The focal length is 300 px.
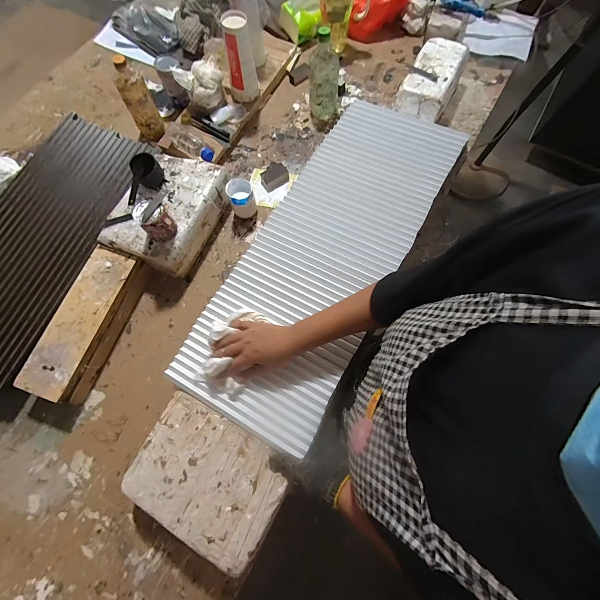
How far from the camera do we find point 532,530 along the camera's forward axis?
160 mm

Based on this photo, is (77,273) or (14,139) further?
(14,139)

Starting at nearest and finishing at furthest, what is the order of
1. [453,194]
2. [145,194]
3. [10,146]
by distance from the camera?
1. [145,194]
2. [10,146]
3. [453,194]

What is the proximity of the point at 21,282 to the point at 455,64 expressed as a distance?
3.653 feet

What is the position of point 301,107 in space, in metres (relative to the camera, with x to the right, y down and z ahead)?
(0.004, -0.545, 0.850)

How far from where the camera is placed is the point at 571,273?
20.8cm

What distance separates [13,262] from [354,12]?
1092 millimetres

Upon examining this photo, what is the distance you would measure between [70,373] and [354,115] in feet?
2.682

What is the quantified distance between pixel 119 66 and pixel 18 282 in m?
0.525

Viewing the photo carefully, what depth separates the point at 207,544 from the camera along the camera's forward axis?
0.451m

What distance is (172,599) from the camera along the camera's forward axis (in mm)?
500

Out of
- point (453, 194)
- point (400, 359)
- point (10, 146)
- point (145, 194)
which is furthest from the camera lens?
point (453, 194)

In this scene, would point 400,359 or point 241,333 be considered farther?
point 241,333

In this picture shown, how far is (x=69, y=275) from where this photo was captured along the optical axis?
2.160 feet

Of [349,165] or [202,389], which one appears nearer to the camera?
[202,389]

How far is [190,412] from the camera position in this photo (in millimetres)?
525

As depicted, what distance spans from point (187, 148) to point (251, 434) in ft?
2.249

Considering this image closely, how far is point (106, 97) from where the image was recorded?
84.6 centimetres

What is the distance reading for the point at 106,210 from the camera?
70.2 cm

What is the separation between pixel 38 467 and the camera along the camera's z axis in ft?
1.905

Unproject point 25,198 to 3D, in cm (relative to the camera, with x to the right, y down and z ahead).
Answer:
(-63.3, -23.3, 69.0)

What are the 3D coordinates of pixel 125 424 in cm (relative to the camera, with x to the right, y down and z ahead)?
(-35.5, 25.3, 60.9)

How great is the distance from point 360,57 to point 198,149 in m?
0.574
